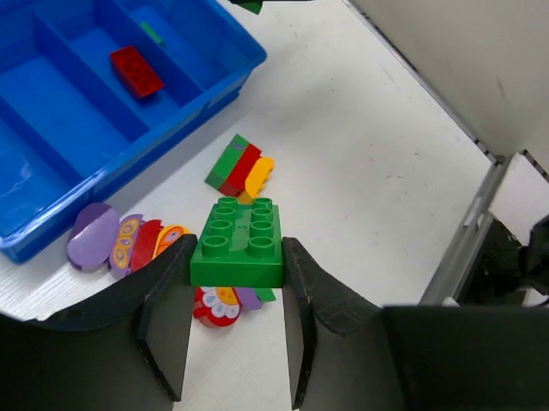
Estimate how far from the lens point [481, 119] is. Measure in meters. about 0.797 meters
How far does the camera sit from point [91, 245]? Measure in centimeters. about 34.4 centimeters
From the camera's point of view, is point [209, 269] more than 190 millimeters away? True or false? false
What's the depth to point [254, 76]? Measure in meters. about 0.546 meters
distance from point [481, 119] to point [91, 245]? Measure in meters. about 0.774 meters
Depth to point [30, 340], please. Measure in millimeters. about 42 millimeters
